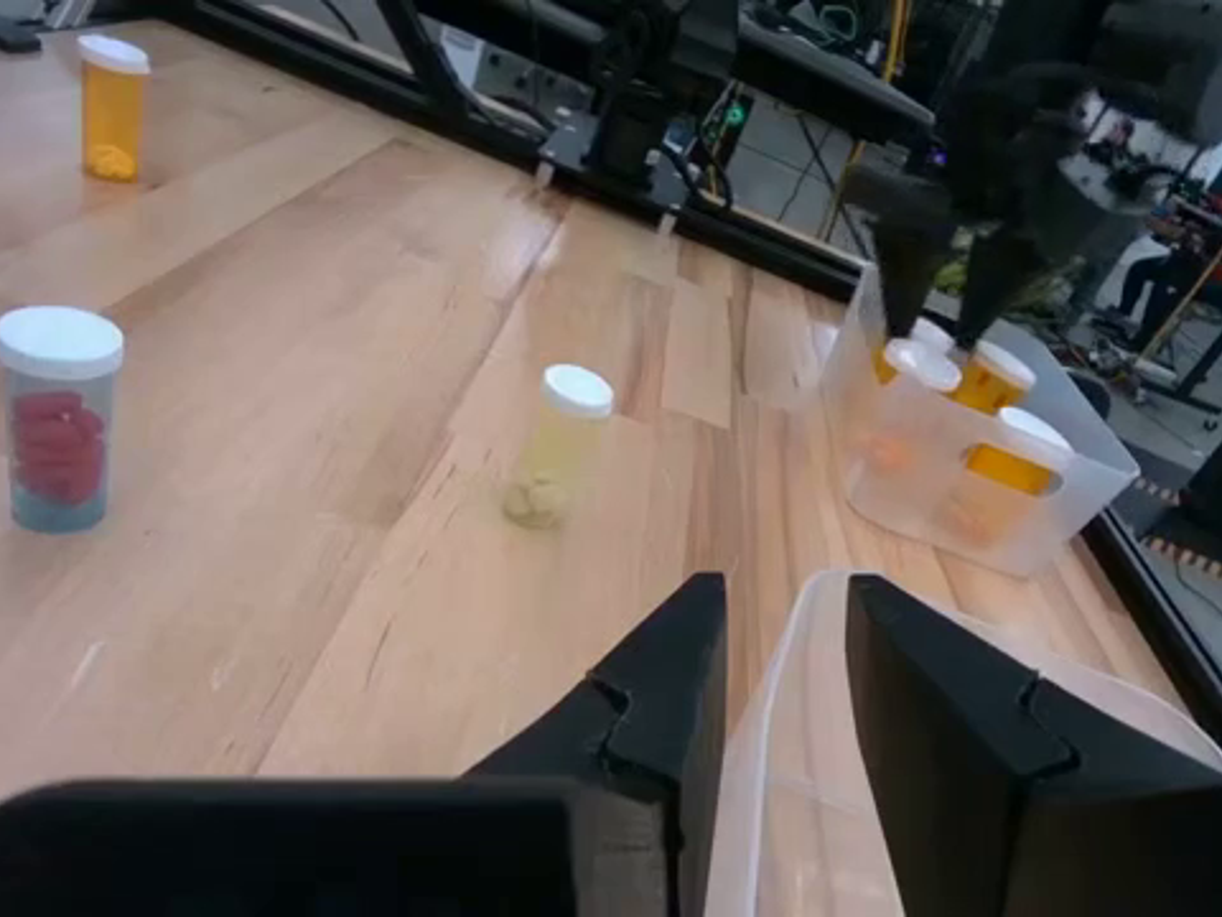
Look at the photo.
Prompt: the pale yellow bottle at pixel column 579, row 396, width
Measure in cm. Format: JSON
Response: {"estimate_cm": 2.5}

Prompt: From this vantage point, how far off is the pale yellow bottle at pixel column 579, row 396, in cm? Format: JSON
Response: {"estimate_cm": 30.1}

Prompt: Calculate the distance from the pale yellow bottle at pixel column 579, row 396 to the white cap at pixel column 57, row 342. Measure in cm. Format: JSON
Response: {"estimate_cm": 15.0}

